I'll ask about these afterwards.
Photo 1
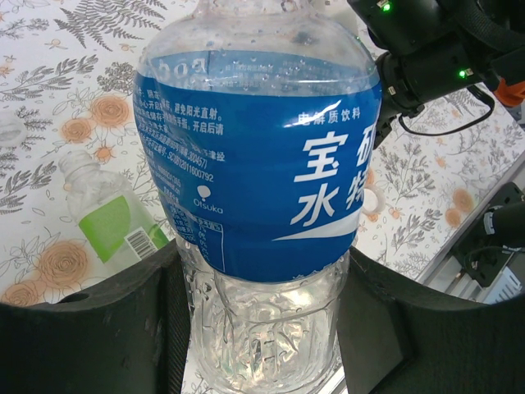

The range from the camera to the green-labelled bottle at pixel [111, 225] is 26.8 cm.
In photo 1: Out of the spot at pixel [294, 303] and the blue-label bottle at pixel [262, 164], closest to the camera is the blue-label bottle at pixel [262, 164].
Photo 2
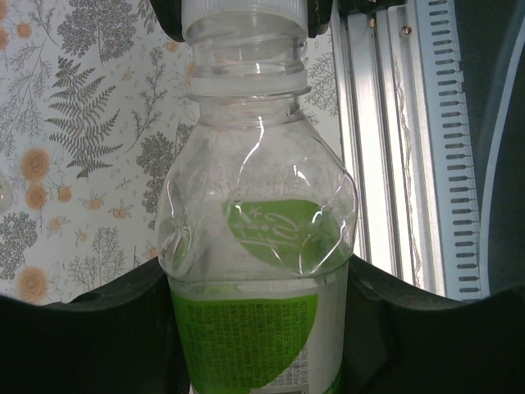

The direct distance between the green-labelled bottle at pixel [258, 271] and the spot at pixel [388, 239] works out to 28.9 cm.
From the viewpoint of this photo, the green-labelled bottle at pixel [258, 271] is 7.6 cm away.
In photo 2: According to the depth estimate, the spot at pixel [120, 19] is 39.0 cm from the camera.
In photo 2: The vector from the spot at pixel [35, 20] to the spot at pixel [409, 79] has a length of 46.1 cm.
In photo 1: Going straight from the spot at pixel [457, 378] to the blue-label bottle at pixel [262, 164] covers 4.9 cm.
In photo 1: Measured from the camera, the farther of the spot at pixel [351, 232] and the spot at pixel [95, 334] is the spot at pixel [351, 232].
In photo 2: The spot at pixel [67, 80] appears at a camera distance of 39.6 cm.
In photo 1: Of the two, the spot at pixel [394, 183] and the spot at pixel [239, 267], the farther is the spot at pixel [394, 183].
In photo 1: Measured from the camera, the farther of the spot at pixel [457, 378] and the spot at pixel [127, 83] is the spot at pixel [127, 83].
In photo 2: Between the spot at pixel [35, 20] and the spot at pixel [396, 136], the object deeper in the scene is the spot at pixel [35, 20].
